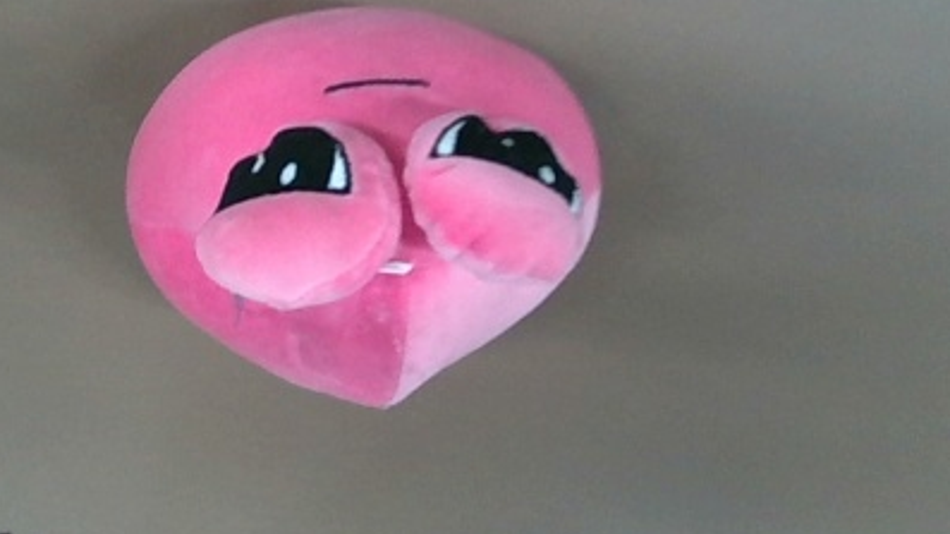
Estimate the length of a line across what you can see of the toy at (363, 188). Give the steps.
Real size ≈ 14.1 cm
Endpoints: (257, 28), (472, 351)
Size in the image = √((472 - 257)² + (351 - 28)²) = 388 px
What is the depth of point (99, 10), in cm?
40.3
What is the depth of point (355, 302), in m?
0.311
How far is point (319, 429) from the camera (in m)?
0.499
